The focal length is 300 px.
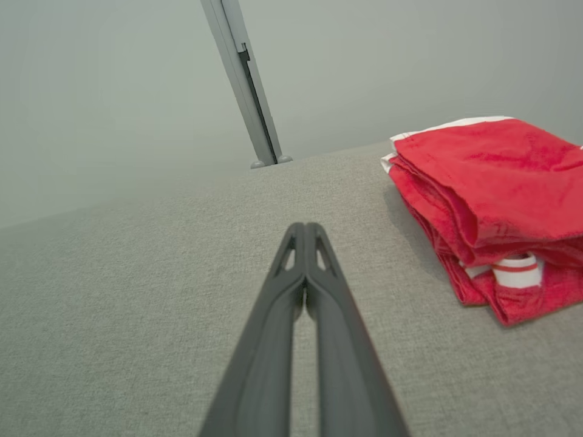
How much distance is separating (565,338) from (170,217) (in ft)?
1.283

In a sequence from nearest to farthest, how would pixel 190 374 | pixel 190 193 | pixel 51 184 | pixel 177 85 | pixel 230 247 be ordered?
1. pixel 190 374
2. pixel 230 247
3. pixel 190 193
4. pixel 177 85
5. pixel 51 184

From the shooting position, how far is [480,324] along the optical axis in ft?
0.601

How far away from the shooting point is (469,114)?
2.094ft

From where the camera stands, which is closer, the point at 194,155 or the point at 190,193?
the point at 190,193

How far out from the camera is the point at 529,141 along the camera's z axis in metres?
0.233

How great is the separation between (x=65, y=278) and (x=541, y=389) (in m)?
0.422

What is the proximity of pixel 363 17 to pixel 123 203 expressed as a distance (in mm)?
542

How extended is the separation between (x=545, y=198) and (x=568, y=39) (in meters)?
0.623

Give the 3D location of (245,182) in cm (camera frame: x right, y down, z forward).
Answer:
(-6.4, -5.1, 42.0)

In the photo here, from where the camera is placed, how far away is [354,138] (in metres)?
0.699

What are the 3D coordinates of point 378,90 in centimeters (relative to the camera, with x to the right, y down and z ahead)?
(18.7, -27.7, 62.9)

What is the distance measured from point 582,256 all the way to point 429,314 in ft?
0.323

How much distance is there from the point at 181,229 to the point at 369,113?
50.0cm

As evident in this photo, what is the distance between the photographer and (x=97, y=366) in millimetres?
230

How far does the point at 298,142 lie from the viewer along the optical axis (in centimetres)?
71.7

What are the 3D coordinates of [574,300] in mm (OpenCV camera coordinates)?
(179, 52, 174)

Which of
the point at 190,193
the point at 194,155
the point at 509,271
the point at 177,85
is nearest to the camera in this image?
the point at 509,271

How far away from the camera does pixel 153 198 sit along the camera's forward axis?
45.3cm

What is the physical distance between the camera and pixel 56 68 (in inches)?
25.32

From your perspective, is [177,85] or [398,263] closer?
[398,263]

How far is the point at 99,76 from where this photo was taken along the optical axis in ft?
2.128
